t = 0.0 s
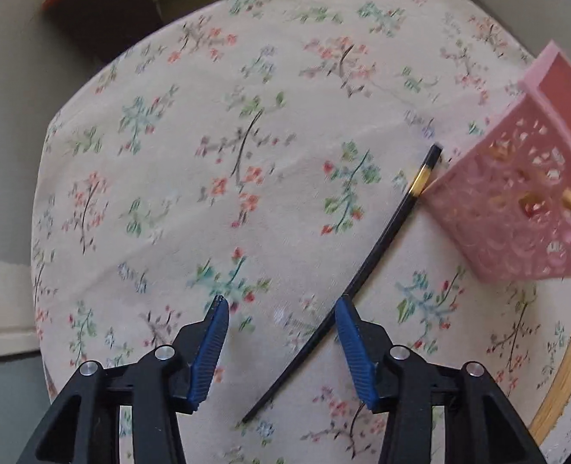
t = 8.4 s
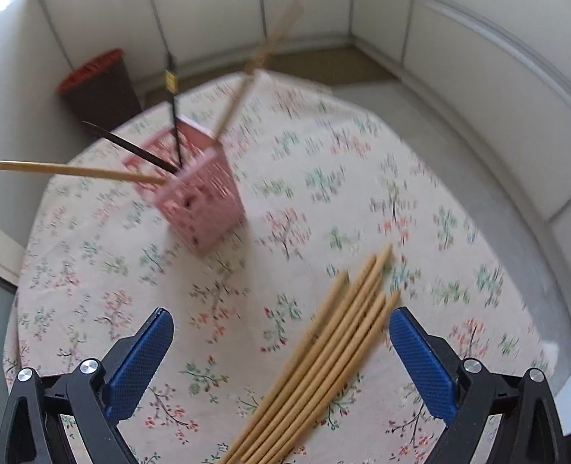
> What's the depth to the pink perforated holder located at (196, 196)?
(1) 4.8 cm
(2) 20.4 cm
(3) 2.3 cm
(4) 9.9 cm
2
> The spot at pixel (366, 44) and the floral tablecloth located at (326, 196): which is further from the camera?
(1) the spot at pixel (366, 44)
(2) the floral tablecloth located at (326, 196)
1
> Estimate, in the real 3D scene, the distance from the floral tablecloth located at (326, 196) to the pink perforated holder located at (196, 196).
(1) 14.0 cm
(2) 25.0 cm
1
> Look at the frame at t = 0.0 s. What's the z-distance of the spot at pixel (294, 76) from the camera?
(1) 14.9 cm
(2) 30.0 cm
1
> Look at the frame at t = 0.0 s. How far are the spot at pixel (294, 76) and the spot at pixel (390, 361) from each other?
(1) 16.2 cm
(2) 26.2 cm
1
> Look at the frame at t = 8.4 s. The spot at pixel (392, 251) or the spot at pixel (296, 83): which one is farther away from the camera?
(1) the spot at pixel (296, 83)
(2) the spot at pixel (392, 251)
1
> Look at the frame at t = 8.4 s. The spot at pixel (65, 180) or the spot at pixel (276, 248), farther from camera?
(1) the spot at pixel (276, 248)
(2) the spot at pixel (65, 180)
2
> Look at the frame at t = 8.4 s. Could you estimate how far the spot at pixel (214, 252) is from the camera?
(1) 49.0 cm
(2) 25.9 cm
2
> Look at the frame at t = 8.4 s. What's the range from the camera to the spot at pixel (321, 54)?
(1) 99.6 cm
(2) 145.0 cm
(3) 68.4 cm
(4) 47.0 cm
1
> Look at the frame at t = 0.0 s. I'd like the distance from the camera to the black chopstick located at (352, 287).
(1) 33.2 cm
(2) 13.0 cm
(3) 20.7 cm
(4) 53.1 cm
2
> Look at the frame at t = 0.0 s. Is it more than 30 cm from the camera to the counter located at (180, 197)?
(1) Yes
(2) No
2
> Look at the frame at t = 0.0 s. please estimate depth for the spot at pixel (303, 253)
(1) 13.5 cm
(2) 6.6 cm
1
